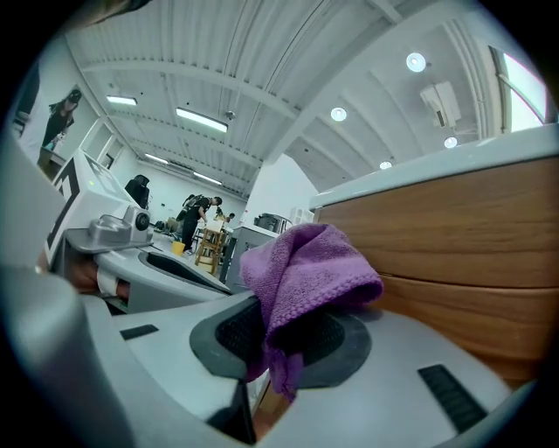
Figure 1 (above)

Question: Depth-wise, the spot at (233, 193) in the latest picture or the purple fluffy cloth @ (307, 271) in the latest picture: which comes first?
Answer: purple fluffy cloth @ (307, 271) in the latest picture

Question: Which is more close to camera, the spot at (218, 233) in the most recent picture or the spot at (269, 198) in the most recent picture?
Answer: spot at (218, 233) in the most recent picture

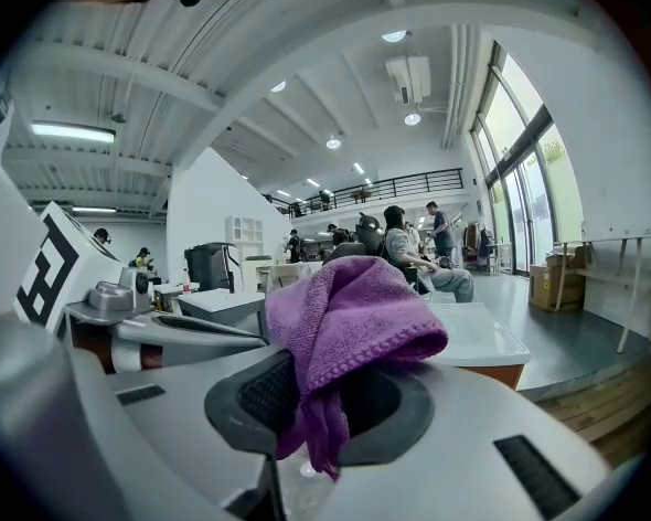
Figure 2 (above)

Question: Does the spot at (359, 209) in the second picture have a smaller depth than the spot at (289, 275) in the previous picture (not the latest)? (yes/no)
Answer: No

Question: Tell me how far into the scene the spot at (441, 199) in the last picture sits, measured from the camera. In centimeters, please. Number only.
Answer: 483.2

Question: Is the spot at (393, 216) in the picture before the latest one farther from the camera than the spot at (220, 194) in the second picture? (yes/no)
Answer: No

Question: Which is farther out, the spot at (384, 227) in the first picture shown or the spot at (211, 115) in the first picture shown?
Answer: spot at (211, 115) in the first picture shown

